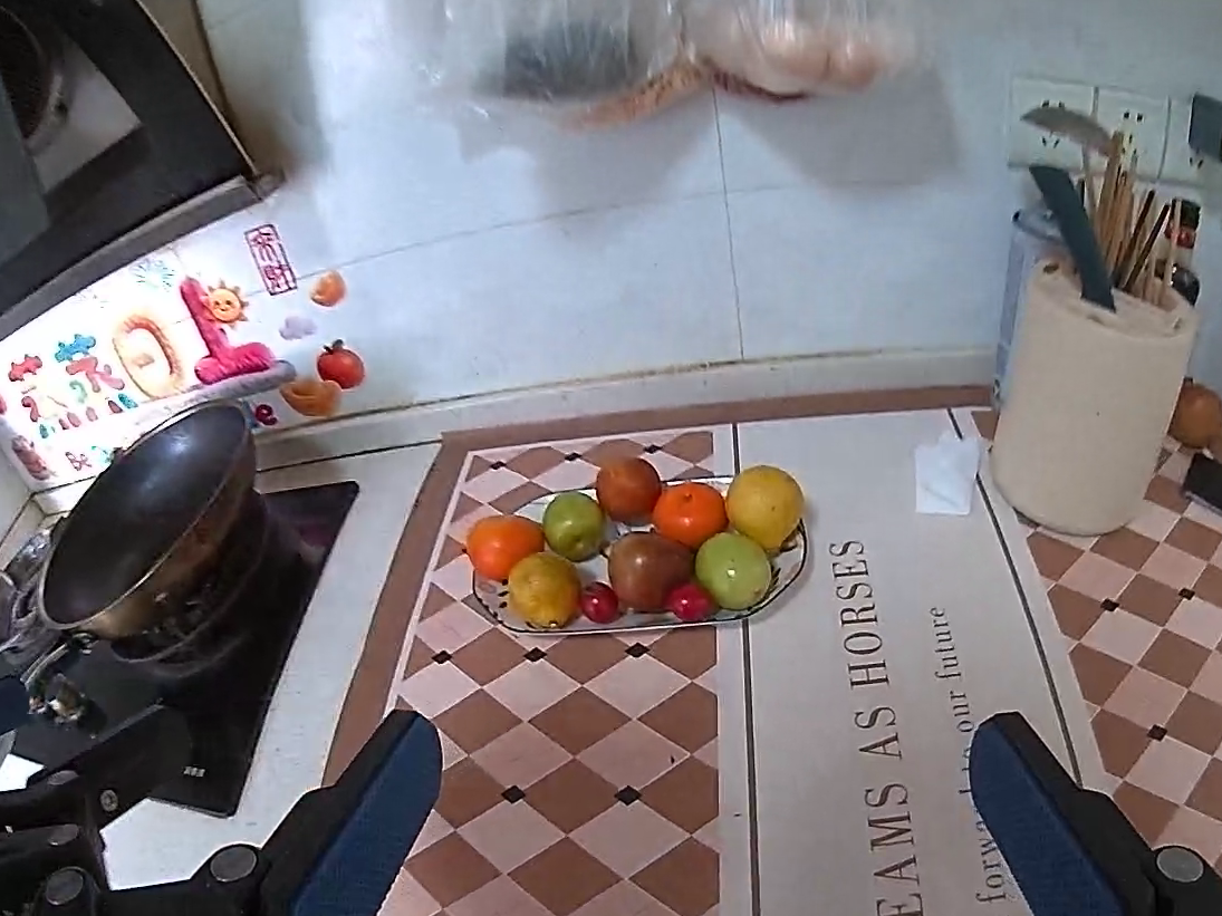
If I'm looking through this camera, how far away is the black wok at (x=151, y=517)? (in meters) roughly 0.595 m
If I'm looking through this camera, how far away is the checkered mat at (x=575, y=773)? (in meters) roughly 0.453 m
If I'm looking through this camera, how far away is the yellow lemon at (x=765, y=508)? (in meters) roughly 0.521 m
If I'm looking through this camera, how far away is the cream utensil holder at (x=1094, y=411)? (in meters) roughly 0.461 m
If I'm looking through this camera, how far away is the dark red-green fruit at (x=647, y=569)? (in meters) roughly 0.499 m
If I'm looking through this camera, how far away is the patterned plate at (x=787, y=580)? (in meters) roughly 0.527 m
